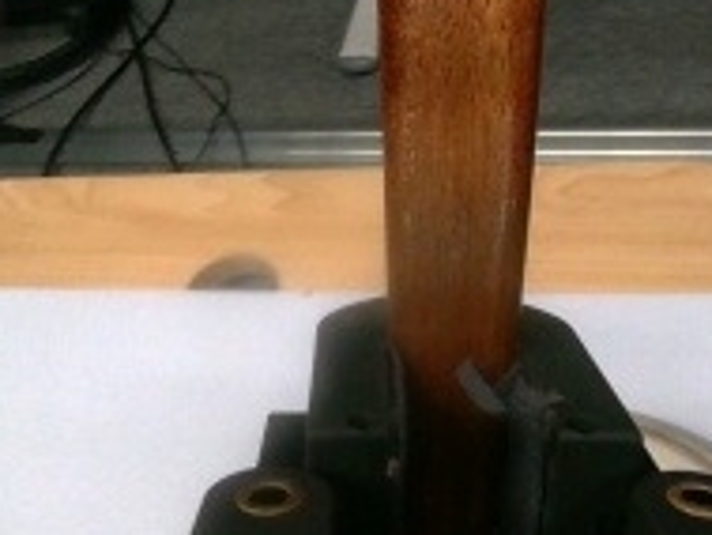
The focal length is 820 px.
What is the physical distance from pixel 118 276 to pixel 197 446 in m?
0.140

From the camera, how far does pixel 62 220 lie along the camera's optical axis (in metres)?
0.481

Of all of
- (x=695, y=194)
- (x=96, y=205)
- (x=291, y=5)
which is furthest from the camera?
(x=291, y=5)

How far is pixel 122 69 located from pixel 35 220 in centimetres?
125.6

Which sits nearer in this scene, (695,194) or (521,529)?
(521,529)

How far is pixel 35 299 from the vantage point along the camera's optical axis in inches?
16.33

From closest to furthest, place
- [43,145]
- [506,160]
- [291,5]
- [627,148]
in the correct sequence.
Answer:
1. [506,160]
2. [627,148]
3. [43,145]
4. [291,5]

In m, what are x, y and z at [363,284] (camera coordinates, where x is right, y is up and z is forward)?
(0.004, -0.009, 0.412)

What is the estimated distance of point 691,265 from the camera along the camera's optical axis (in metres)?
0.382

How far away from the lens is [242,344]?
1.220 feet

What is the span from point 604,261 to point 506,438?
1.066ft

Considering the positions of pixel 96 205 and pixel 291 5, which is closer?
pixel 96 205

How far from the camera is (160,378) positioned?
0.368 meters

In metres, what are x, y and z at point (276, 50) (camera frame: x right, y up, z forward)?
(-0.152, 0.413, 1.609)

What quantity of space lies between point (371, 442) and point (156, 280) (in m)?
0.382

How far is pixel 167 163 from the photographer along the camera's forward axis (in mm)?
1466

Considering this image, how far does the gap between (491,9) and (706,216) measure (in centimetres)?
36.2

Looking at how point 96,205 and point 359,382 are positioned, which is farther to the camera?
point 96,205

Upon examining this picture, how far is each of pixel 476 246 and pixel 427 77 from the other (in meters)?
0.017

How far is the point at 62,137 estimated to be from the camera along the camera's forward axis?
155.6 centimetres

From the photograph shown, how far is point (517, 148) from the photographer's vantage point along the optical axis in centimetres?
7.7

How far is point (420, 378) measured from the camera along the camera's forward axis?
8.6cm

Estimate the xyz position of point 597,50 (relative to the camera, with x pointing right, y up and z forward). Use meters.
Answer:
(0.415, 0.371, 1.442)
